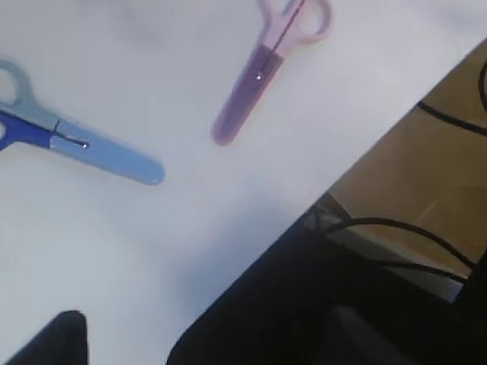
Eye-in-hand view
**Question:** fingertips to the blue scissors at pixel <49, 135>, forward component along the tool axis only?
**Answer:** About 20.9 centimetres

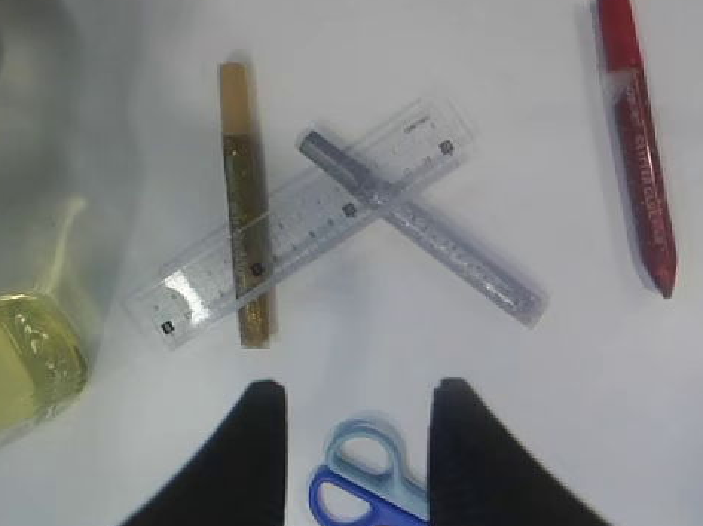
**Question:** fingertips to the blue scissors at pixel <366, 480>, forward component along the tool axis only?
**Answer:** About 17.1 centimetres

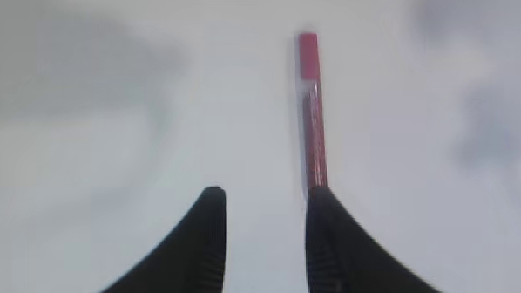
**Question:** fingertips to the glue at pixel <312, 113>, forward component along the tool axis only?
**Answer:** About 17.3 centimetres

